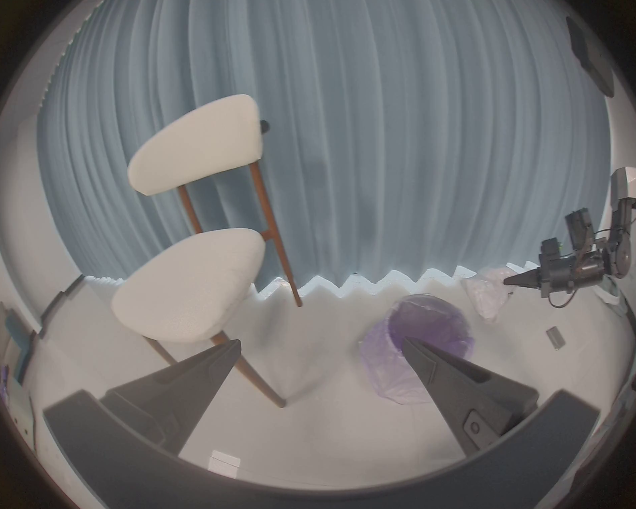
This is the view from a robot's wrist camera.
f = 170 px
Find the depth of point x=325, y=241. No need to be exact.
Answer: 72 cm
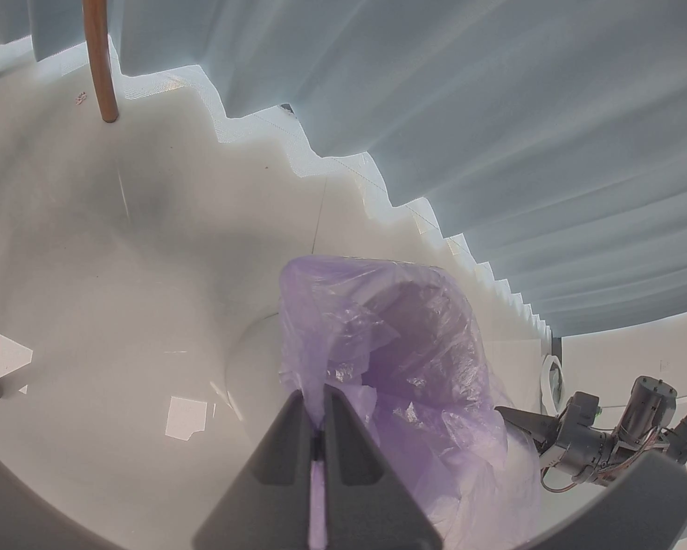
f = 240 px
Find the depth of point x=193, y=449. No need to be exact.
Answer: 24 cm
